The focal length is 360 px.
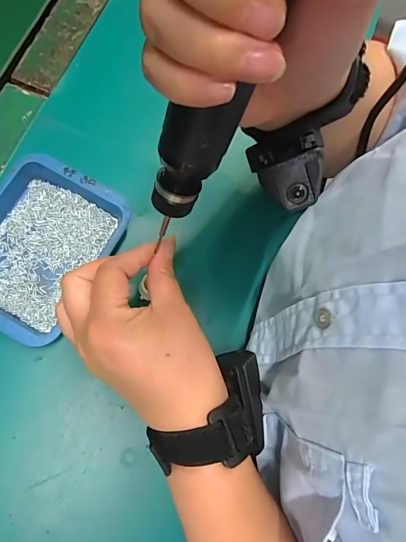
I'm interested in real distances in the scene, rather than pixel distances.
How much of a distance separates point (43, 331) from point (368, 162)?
27.6 cm

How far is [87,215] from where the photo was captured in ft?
1.099

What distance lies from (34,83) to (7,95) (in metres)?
0.031

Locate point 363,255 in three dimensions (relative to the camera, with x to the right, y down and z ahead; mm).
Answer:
(85, -7, 212)

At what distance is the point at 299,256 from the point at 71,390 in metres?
0.216

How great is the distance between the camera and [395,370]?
172mm

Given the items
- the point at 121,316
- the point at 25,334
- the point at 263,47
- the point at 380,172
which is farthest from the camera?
the point at 25,334

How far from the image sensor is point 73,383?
299 millimetres

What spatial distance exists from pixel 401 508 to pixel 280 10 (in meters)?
0.183

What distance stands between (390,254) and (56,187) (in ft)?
0.931

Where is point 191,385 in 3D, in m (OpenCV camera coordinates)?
(-0.008, 0.067, 0.206)

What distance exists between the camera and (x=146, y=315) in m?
0.209

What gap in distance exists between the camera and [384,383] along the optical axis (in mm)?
172

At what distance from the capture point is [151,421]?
219mm

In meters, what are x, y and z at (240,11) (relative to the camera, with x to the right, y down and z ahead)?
(0.010, -0.080, 0.121)

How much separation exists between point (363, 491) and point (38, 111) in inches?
16.05

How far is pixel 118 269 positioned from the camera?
0.213 meters

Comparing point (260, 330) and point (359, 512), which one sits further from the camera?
point (260, 330)

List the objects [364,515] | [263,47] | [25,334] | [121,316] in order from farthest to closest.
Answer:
1. [25,334]
2. [121,316]
3. [364,515]
4. [263,47]

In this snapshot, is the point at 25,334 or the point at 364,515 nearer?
the point at 364,515

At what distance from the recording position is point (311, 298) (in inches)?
9.15

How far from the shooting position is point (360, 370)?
0.181 metres

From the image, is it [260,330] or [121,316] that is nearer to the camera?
[121,316]
